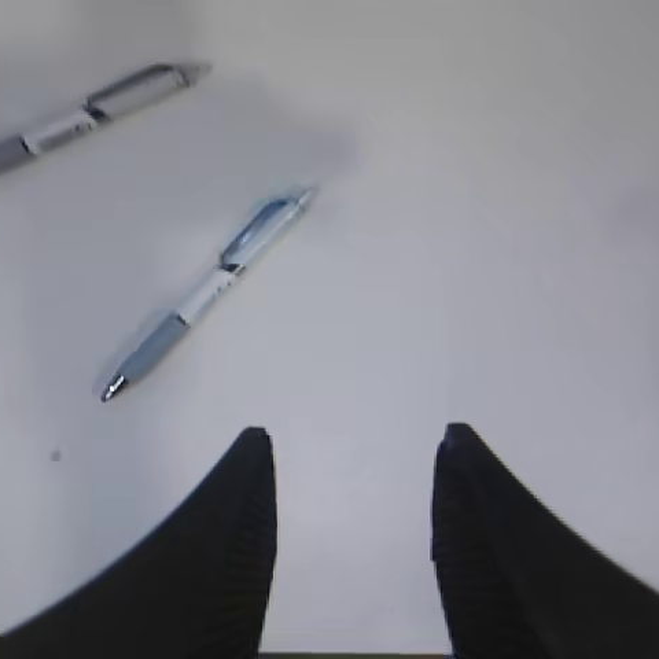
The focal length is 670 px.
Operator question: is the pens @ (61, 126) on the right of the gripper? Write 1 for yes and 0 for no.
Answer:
0
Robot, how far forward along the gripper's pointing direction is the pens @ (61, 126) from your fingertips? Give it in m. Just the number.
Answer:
0.238
